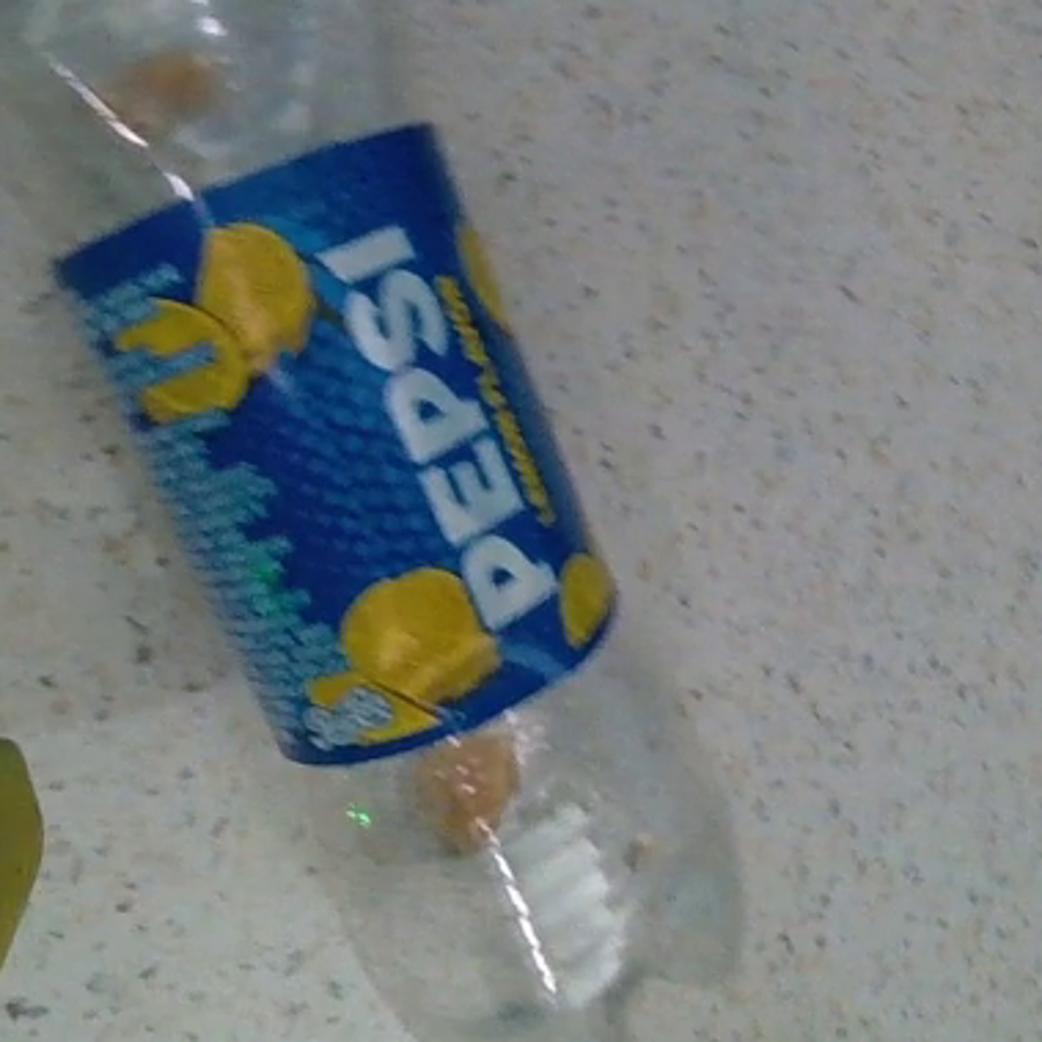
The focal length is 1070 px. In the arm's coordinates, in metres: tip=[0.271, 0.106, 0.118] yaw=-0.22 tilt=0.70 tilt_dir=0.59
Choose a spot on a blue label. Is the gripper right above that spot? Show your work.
Blue label: pixel (367, 490)
Where the gripper would land: (351, 669)
Error right in the image: about 0.000 m
Error up in the image: about 0.024 m
Image right, in the arm's axes = (cos(yaw), sin(yaw)) = (cos(-0.22), sin(-0.22)) = (0.976, -0.218)
Image up, in the arm's axes = (-sin(yaw), cos(yaw)) = (0.218, 0.976)
Move = error right * image right + error up * image up = 0.000 * (0.976, -0.218) + 0.024 * (0.218, 0.976) = (0.005, 0.023) m
Goal = tip + move = (0.271, 0.106) + (0.005, 0.023) = (0.276, 0.129) m
Distance to move = sqrt(0.005^2 + 0.023^2) = 0.024 m
Lined up (within 0.02 m)? 0.024 >= 0.02, so no
